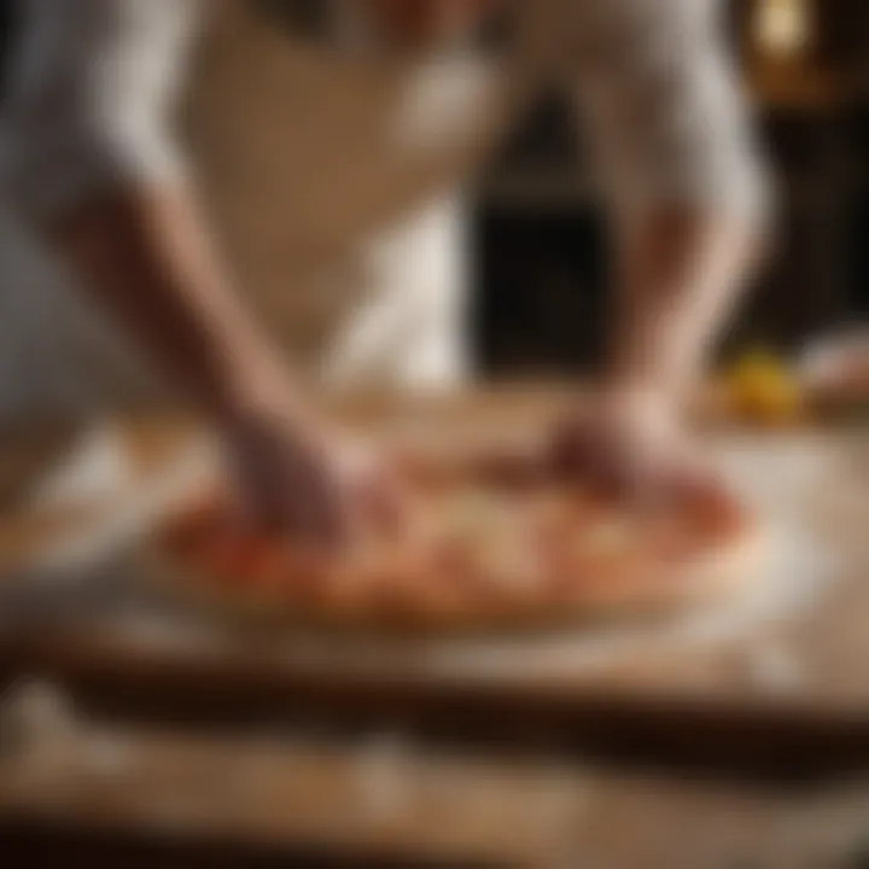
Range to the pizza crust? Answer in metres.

1.74 m

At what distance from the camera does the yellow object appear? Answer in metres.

2.12 m

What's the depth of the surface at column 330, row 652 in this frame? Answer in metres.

1.68 m

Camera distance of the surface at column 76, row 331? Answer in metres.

2.24 m

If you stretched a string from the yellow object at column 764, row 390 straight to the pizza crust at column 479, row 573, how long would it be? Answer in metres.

0.46 m

